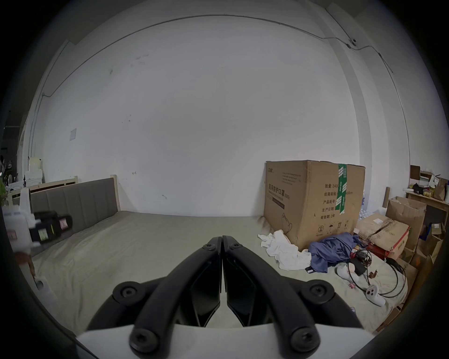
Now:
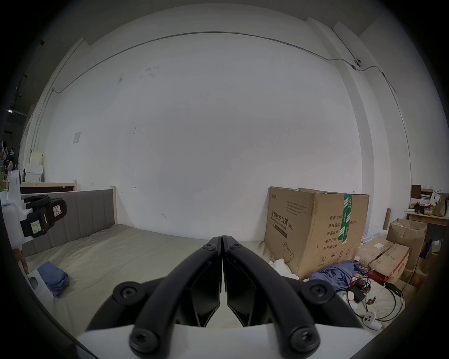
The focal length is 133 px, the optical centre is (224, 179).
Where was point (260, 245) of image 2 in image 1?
[260, 220]
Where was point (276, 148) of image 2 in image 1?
[270, 124]
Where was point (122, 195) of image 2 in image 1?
[123, 182]
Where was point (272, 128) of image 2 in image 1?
[265, 105]
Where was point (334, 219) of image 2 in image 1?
[329, 188]
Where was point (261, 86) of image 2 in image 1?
[252, 65]
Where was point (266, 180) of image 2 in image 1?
[262, 155]
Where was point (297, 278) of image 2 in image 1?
[296, 250]
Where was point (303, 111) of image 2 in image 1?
[296, 87]
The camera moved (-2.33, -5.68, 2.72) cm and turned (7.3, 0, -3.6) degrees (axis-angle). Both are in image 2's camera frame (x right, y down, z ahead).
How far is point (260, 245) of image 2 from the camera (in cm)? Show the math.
Match in image 1: (260, 220)
Lens distortion: too large to triangulate
Estimated depth ≈ 99.0 cm
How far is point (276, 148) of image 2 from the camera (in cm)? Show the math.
Match in image 1: (270, 124)
Lens distortion: too large to triangulate
Estimated depth ≈ 111.8 cm
